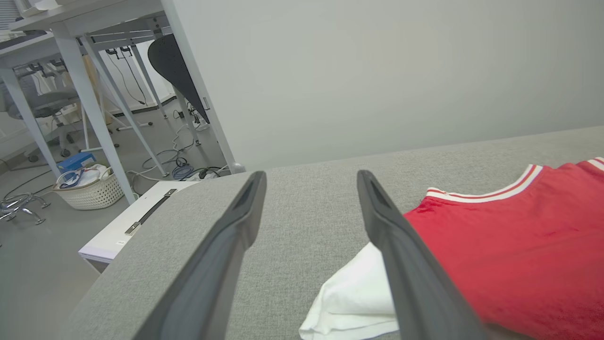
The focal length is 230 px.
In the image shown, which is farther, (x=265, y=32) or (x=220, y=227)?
(x=265, y=32)

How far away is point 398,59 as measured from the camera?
1.714 feet

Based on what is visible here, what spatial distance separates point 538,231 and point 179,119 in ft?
8.334

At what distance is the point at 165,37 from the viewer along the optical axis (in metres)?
1.090

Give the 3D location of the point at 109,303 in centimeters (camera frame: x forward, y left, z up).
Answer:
(25.6, 22.3, -16.4)

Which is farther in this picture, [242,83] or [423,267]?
[242,83]

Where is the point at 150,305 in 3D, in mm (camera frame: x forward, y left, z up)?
(240, 161, -153)

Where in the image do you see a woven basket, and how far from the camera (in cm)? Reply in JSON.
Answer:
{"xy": [89, 188], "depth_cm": 105.2}

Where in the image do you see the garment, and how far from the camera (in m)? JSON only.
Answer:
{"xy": [514, 255], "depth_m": 0.184}

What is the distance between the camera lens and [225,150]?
704 millimetres

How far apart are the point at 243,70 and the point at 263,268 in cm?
47.6

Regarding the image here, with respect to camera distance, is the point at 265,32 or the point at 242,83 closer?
the point at 265,32

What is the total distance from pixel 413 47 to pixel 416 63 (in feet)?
0.126

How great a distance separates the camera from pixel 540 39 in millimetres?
473

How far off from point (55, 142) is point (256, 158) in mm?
2590

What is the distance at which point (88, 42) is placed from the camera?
37.21 inches

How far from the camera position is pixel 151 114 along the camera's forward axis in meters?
2.500

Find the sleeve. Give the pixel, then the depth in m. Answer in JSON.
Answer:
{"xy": [351, 297], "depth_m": 0.191}

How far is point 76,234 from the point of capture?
0.996 meters

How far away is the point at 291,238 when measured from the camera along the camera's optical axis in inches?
10.68
